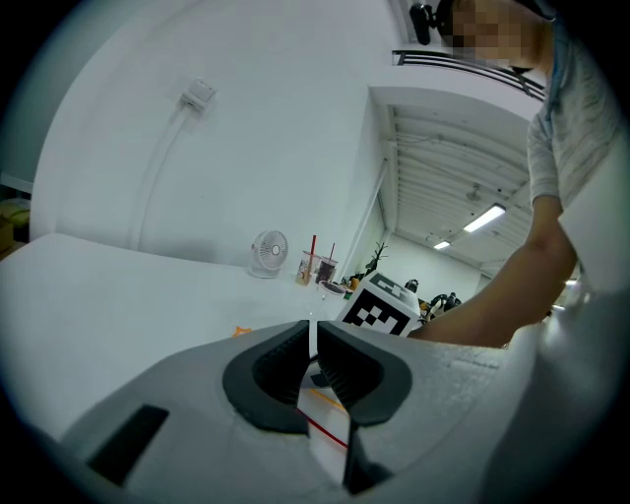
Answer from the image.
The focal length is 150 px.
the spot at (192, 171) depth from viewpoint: 35.7 centimeters
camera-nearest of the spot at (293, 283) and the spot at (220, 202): The spot at (220, 202)
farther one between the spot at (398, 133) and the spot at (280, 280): The spot at (398, 133)
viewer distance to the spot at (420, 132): 133.7 centimeters
